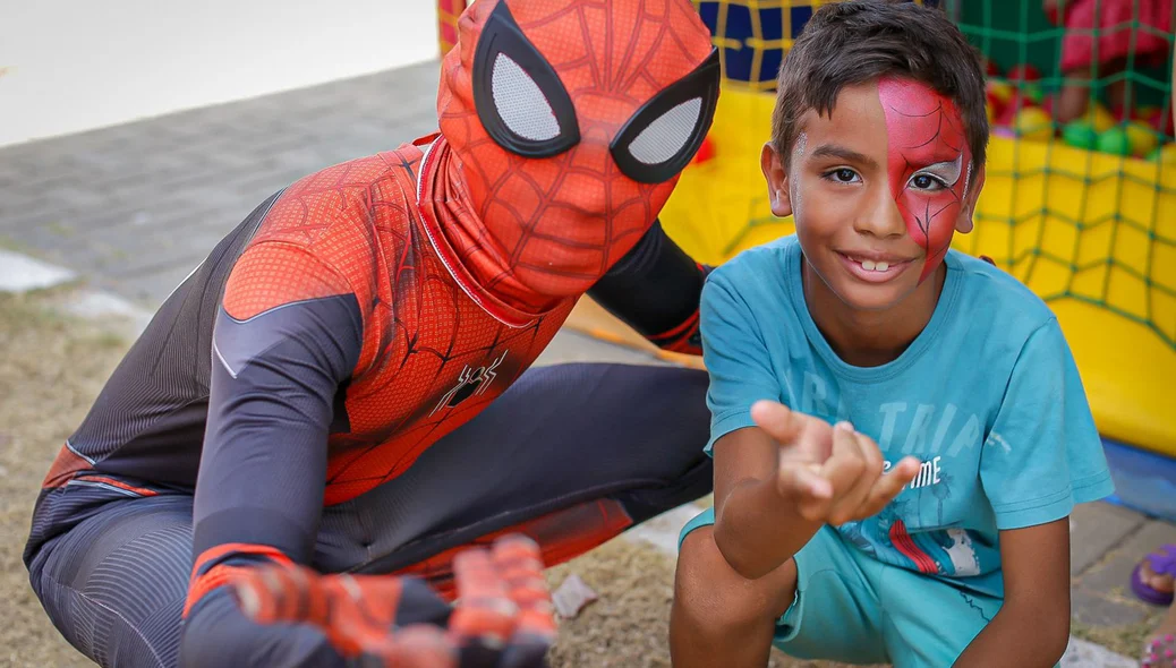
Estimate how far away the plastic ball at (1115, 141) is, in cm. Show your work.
Opposite edges: (1096, 144), (1130, 144)
True span ≈ 10.3 cm
Span in the image = 1130 - 1096 = 34 px
Focal length ≈ 1180 px
Distance = focal length * true span / span in the image = 1180 * 10.3 / 34 = 357.5 cm
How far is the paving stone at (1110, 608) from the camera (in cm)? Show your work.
Opposite edges: (1072, 610), (1158, 609)
True span ≈ 17.5 cm
Span in the image = sqrt((1158 - 1072)^2 + (610 - 609)^2) = 86 px
Distance = focal length * true span / span in the image = 1180 * 17.5 / 86 = 240.1 cm
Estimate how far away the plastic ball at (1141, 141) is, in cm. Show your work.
Opposite edges: (1140, 123), (1140, 157)
True span ≈ 10.5 cm
Span in the image = 157 - 123 = 34 px
Distance = focal length * true span / span in the image = 1180 * 10.5 / 34 = 364.4 cm
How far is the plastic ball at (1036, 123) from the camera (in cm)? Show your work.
Opposite edges: (1014, 124), (1052, 124)
True span ≈ 12.8 cm
Span in the image = 1052 - 1014 = 38 px
Distance = focal length * true span / span in the image = 1180 * 12.8 / 38 = 397.5 cm
